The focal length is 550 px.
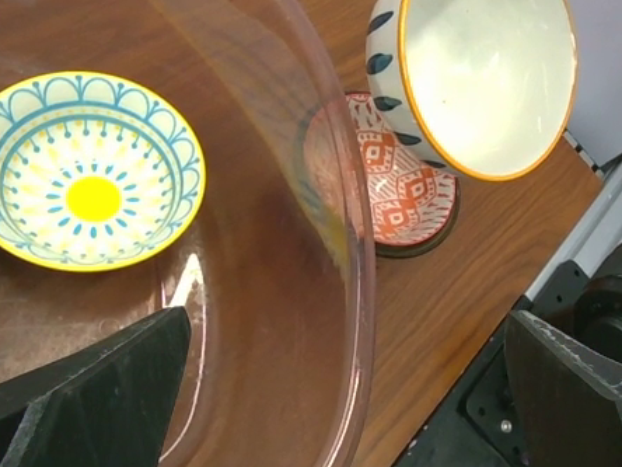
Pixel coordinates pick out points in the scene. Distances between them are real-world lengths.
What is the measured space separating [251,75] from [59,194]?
139 mm

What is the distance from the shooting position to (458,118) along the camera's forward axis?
0.879ft

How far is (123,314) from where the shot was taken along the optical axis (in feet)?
1.142

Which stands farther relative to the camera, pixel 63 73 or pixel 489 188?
pixel 489 188

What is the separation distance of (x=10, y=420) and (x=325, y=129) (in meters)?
0.205

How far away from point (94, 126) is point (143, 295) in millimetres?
110

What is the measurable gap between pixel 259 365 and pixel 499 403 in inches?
7.44

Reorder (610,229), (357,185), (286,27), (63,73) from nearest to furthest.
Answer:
(357,185), (286,27), (63,73), (610,229)

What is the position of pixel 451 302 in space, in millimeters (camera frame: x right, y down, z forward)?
(116, 57, 441)

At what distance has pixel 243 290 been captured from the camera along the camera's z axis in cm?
38.2

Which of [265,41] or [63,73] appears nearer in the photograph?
[265,41]

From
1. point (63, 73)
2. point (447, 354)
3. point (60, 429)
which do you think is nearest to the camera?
point (60, 429)

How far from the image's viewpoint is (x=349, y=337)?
223mm

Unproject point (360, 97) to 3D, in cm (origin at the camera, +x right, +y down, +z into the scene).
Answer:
(3.7, -9.9, 39.6)

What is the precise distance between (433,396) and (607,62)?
0.423m

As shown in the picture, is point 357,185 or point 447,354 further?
point 447,354

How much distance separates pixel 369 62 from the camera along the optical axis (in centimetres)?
22.9

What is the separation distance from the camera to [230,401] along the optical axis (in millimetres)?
351

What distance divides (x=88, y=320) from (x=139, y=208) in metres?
0.075

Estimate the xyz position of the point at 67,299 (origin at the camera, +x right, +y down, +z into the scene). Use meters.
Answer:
(-0.143, 0.039, 0.341)

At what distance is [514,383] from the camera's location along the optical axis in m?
0.134

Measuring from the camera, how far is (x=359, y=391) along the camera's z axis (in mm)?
212

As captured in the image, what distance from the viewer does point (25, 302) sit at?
1.090 feet
